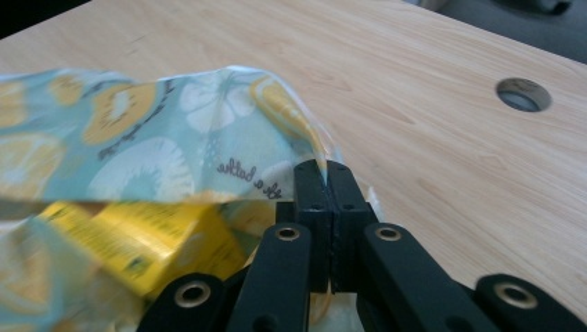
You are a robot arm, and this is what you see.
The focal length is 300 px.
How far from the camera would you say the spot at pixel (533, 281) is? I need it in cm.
19.9 cm
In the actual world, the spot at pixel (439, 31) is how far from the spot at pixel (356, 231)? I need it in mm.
368 mm
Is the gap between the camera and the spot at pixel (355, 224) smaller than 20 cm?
yes
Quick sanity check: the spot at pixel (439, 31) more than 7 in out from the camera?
yes
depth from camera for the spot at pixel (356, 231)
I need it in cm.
8.0 cm
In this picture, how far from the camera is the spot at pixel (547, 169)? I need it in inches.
9.7 in
